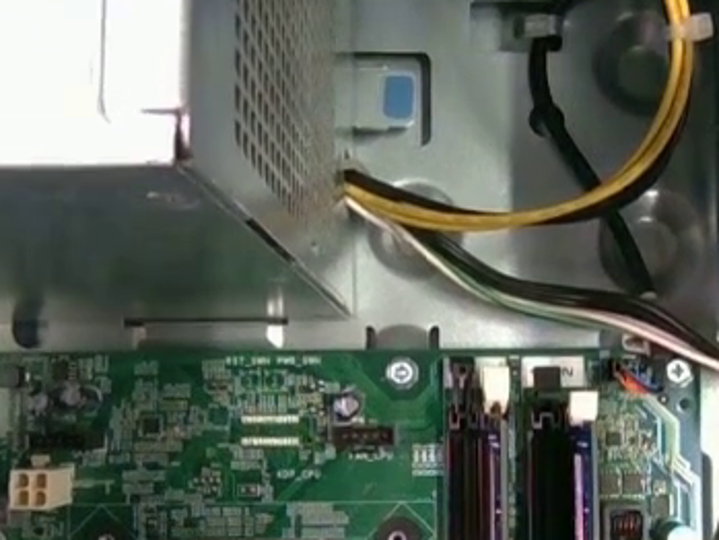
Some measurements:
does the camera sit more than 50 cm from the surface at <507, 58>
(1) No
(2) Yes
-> (1) No
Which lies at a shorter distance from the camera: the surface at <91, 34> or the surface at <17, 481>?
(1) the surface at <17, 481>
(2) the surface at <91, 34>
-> (2) the surface at <91, 34>
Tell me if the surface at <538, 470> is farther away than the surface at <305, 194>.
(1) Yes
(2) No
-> (1) Yes
